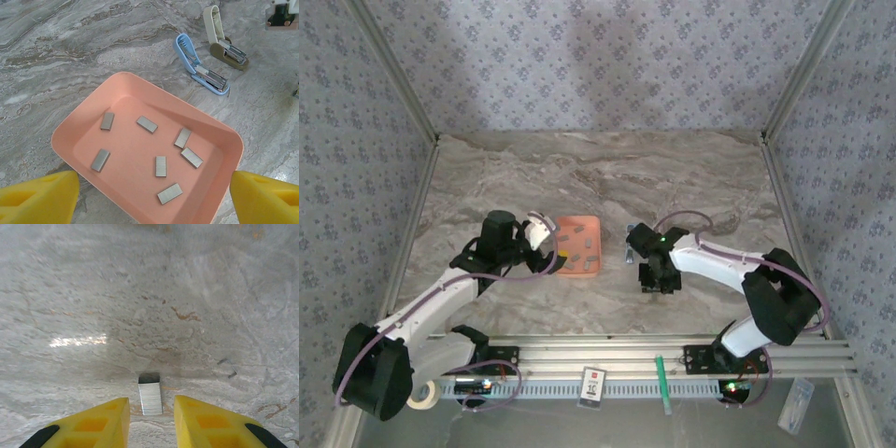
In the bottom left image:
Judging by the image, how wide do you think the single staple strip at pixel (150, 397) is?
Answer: 13 mm
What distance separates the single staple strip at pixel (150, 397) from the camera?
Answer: 112 mm
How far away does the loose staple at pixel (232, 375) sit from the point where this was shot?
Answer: 107 mm
